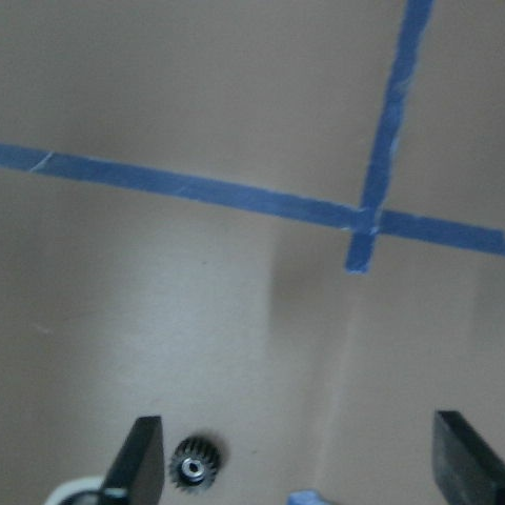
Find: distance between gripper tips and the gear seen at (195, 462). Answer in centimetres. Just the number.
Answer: 7.7
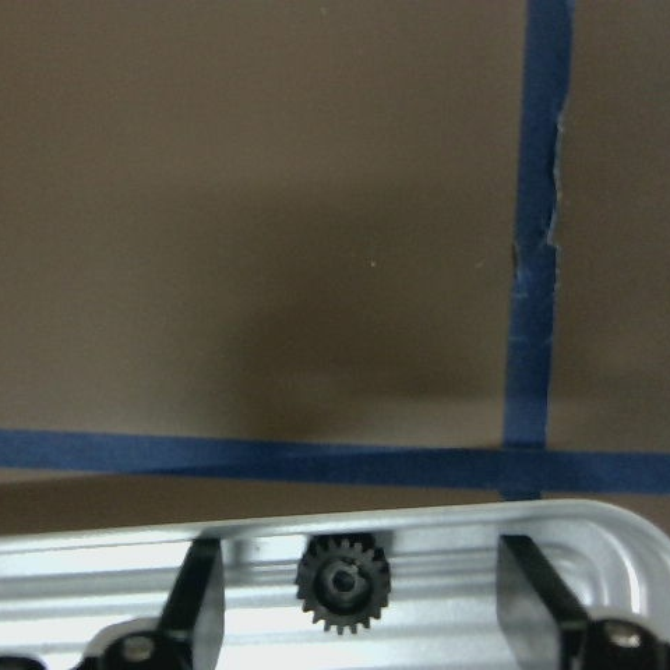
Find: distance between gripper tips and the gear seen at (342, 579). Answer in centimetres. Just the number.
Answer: 1.5
